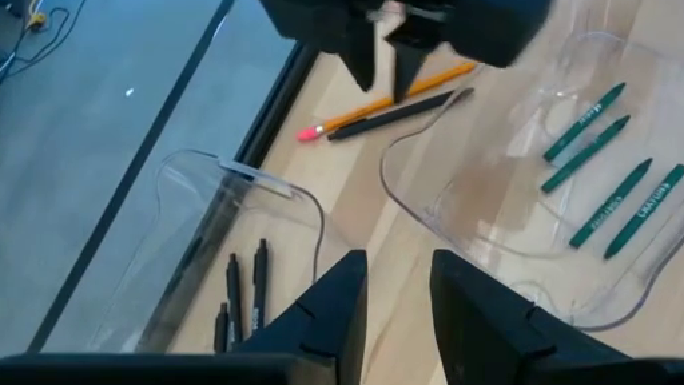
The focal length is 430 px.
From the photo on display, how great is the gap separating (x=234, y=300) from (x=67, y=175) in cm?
187.1

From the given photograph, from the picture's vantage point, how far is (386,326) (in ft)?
1.161

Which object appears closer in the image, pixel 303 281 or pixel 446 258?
pixel 446 258

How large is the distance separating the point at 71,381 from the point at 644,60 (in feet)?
1.436

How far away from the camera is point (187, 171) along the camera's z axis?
0.469 metres

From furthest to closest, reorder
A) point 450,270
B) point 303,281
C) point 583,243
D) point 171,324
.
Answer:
point 171,324
point 303,281
point 583,243
point 450,270

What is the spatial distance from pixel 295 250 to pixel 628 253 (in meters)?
0.275

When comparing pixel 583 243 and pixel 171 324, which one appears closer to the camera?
pixel 583 243

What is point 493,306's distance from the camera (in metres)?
0.073

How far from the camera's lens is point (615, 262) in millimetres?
306

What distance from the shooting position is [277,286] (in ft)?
1.330

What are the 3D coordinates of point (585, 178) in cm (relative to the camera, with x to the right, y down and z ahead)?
(19.5, -1.1, 33.6)

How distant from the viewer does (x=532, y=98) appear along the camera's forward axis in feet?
1.236

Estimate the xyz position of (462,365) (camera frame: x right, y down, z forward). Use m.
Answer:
(0.024, 0.034, 0.083)

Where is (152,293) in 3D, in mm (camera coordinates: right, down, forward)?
(-189, 101, 437)

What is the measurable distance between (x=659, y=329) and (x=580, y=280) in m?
0.057

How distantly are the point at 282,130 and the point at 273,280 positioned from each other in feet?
0.529

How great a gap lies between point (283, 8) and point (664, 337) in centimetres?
31.7

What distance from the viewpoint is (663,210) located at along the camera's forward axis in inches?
12.05

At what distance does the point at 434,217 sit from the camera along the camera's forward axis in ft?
1.223

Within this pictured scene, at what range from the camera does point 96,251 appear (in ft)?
5.531

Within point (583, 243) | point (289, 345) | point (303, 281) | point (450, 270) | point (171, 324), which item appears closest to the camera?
point (289, 345)

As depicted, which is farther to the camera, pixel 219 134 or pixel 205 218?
pixel 219 134
